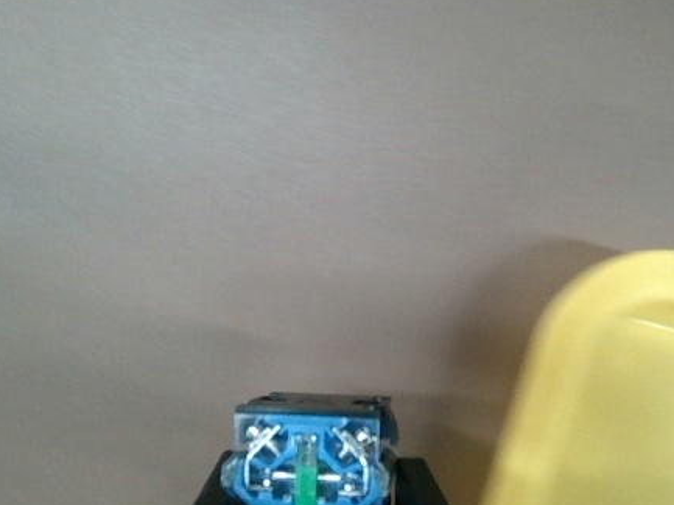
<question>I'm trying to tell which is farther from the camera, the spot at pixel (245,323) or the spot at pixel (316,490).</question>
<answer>the spot at pixel (245,323)</answer>
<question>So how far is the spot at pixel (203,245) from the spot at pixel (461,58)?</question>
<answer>around 0.108 metres</answer>
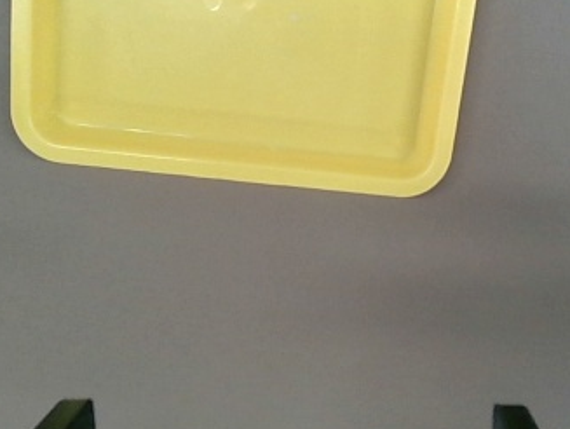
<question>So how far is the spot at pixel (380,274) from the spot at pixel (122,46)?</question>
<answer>around 0.276 metres</answer>
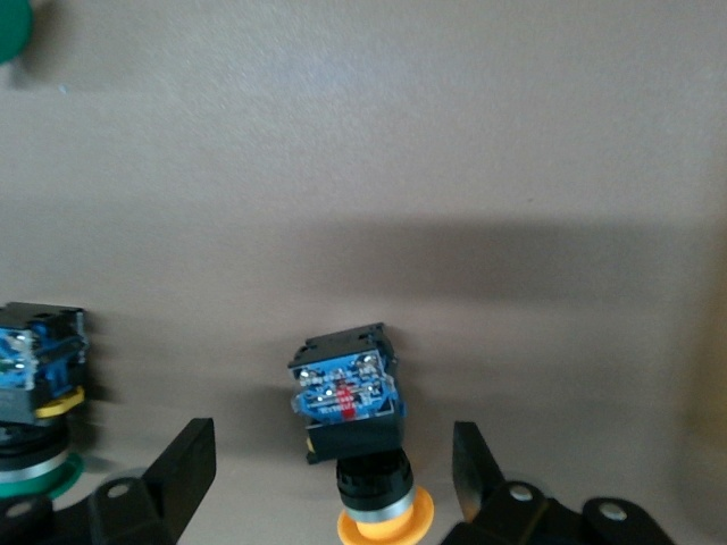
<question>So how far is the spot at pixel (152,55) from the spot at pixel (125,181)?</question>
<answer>around 0.048 metres</answer>
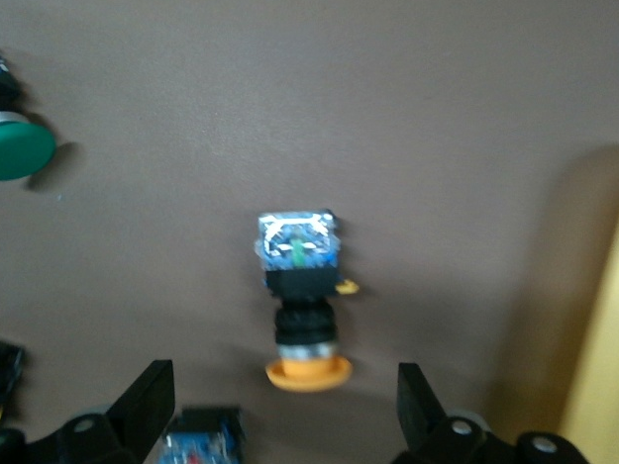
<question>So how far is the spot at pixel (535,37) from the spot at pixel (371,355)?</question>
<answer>around 0.173 metres</answer>
